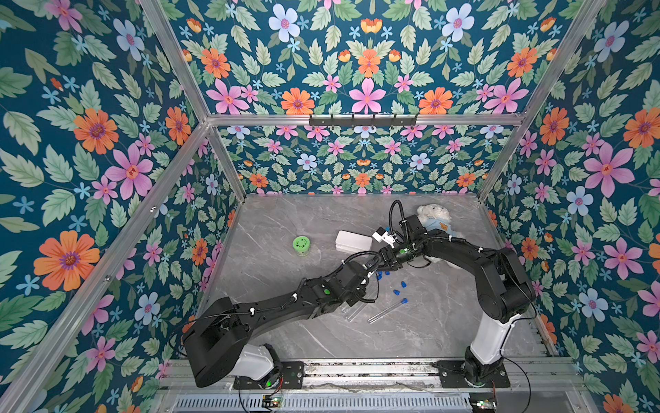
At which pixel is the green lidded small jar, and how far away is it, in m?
(301, 244), 0.993 m
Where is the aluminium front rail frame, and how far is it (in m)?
(574, 378), 0.759 m
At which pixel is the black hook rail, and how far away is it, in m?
(352, 120), 0.938 m
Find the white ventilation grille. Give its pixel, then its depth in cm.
(379, 402), 71.4 cm
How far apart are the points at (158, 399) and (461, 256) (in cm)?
92.8
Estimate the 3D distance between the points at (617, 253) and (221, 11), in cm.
124.9
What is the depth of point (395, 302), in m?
0.884
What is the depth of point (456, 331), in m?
0.839
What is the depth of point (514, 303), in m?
0.502
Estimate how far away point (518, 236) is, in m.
1.026
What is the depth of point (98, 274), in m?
0.537
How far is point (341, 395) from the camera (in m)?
0.723
